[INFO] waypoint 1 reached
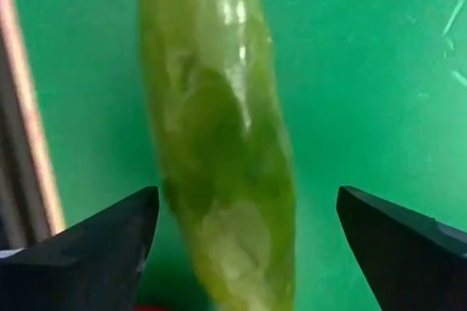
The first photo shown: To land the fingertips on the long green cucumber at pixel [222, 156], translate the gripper 1.4 centimeters left, 2.1 centimeters up and 0.3 centimeters back.
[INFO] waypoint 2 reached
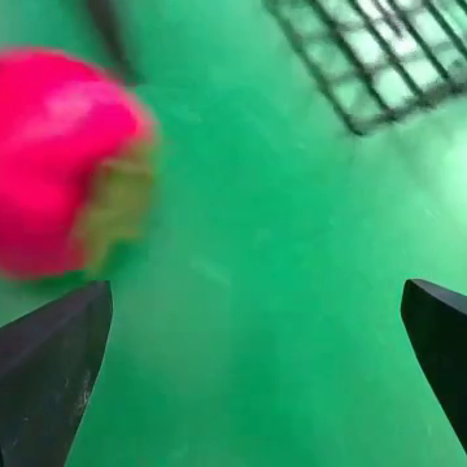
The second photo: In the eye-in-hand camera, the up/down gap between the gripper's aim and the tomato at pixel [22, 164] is 3.3 centimeters up.
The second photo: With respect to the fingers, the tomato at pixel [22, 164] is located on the left.
